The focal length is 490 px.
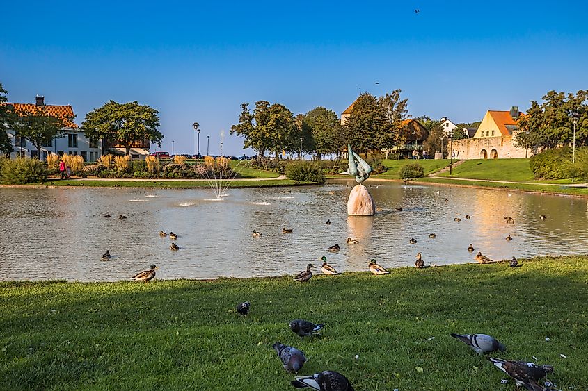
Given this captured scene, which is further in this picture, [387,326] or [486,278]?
[486,278]

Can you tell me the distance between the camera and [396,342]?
19.2 ft

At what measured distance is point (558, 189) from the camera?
1580 inches

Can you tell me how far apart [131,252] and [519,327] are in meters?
11.6

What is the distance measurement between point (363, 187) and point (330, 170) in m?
49.4

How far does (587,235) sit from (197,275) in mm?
15211

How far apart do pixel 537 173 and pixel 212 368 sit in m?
54.9

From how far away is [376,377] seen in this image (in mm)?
4859

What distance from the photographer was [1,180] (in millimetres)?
41469

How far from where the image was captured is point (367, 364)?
5.16 metres

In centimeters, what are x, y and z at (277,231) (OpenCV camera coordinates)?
(-64, 145, 1950)

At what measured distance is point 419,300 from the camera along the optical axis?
27.2 feet

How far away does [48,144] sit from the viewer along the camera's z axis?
6981 centimetres

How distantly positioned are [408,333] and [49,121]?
65.9 m

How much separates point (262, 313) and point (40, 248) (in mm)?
10552

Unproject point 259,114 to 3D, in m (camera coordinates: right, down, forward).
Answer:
(-5.47, -13.06, 77.94)

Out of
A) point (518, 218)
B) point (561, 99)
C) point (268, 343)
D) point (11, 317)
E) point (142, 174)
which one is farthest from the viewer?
point (561, 99)

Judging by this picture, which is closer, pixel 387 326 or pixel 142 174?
pixel 387 326

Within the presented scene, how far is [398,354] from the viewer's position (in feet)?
17.9

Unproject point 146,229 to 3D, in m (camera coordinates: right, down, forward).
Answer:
(-5.92, 1.37, 19.52)

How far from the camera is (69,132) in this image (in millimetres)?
72750

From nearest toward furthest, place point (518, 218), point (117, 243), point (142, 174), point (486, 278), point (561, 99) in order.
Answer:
point (486, 278)
point (117, 243)
point (518, 218)
point (142, 174)
point (561, 99)

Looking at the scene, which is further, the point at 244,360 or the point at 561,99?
the point at 561,99
